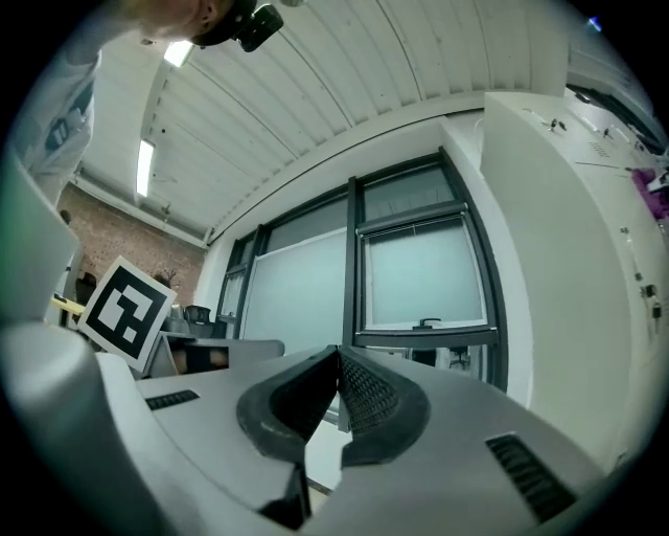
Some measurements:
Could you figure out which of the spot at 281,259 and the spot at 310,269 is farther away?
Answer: The spot at 281,259
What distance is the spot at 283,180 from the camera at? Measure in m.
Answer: 1.70 m
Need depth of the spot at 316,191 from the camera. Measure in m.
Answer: 1.74 m
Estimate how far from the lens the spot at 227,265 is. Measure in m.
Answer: 2.57 m
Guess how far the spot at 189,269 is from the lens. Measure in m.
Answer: 2.68 m
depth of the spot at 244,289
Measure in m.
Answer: 1.96 m
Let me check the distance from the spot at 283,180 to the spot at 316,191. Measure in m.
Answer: 0.42 m
